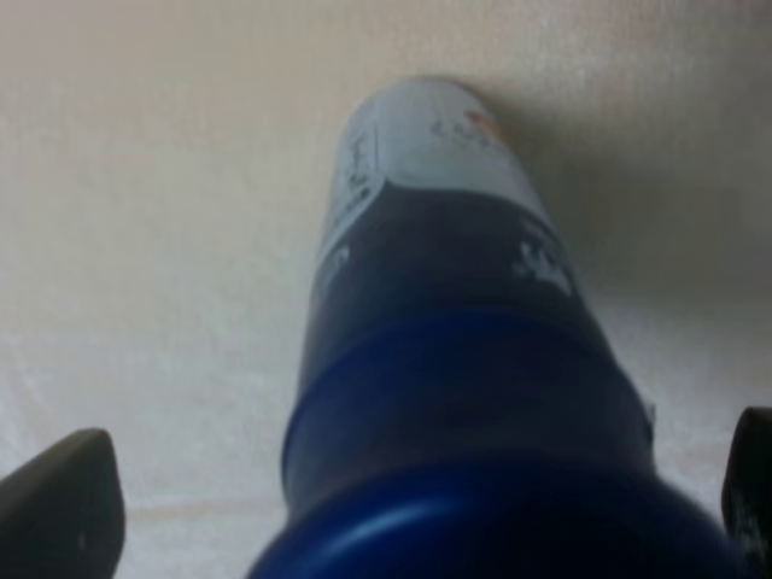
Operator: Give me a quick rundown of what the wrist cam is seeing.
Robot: A container with a dark blue cap end close to the camera and a white and dark label further down sits over a pale, light-colored surface. Dark gripper fingertips show at the lower left and right edges. The image is fairly blurry and the printing on the label isn't readable.
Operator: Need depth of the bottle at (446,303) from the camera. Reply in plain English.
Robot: Roughly 0.088 m from the viewpoint.
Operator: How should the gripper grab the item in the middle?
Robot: Close on its sides, gently.
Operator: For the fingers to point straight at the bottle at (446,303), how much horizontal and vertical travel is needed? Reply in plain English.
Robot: Go 0.003 m to the right and 0.041 m up.
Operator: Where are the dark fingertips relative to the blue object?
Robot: There is one on either side of it, near the bottom of the view.
